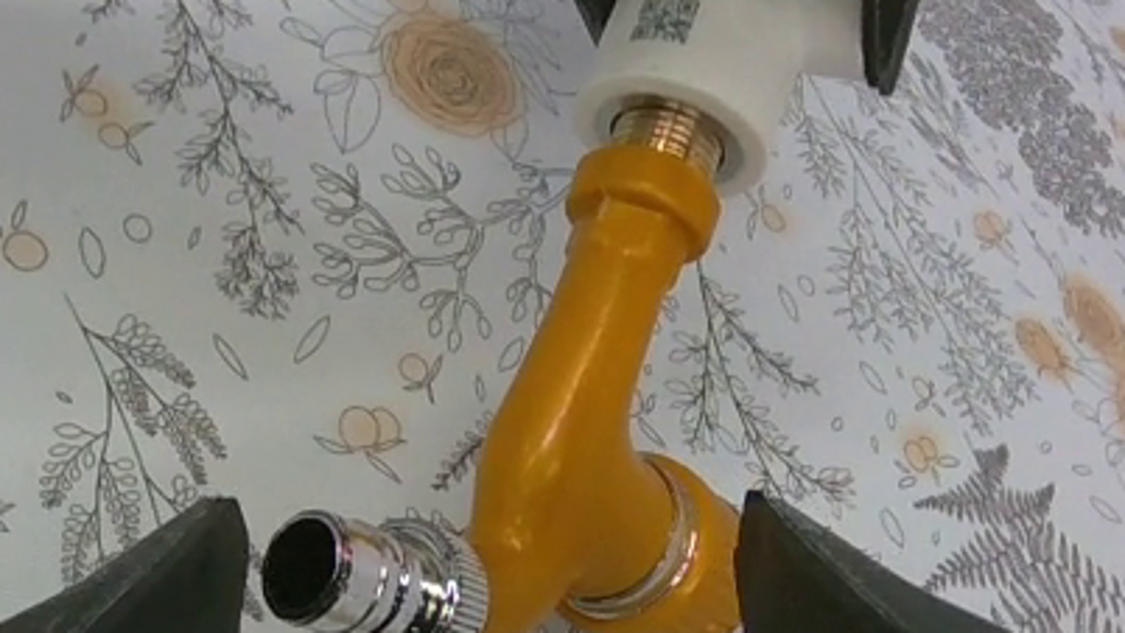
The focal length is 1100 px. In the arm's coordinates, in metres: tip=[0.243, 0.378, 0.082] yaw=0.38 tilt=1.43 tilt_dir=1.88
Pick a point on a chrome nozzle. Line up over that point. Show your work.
Chrome nozzle: pixel (370, 581)
Going straight down, the gripper lands at: (458, 552)
Error right in the picture ~ -0.015 m
Error up in the picture ~ -0.009 m
Picture right, in the arm's axes = (cos(yaw), sin(yaw)) = (cos(0.38), sin(0.38)) = (0.929, 0.371)
Picture up, in the arm's axes = (-sin(yaw), cos(yaw)) = (-0.371, 0.929)
Move = error right * picture right + error up * picture up = -0.015 * (0.929, 0.371) + (-0.009) * (-0.371, 0.929) = (-0.011, -0.014) m
Goal = tip + move = (0.243, 0.378) + (-0.011, -0.014) = (0.232, 0.364) m
Length of the move = sqrt((-0.011)**2 + (-0.014)**2) = 0.018 m
Lined up before the move (within 0.02 m)? 0.018 < 0.02, so yes
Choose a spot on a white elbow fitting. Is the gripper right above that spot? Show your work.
White elbow fitting: pixel (726, 26)
Going straight down, the gripper lands at: (458, 552)
Error right in the picture ~ 0.032 m
Error up in the picture ~ 0.088 m
Picture right, in the arm's axes = (cos(yaw), sin(yaw)) = (cos(0.38), sin(0.38)) = (0.929, 0.371)
Picture up, in the arm's axes = (-sin(yaw), cos(yaw)) = (-0.371, 0.929)
Move = error right * picture right + error up * picture up = 0.032 * (0.929, 0.371) + 0.088 * (-0.371, 0.929) = (-0.003, 0.094) m
Goal = tip + move = (0.243, 0.378) + (-0.003, 0.094) = (0.240, 0.472) m
Length of the move = sqrt((-0.003)**2 + 0.094**2) = 0.094 m
Lined up (within 0.02 m)? 0.094 >= 0.02, so no
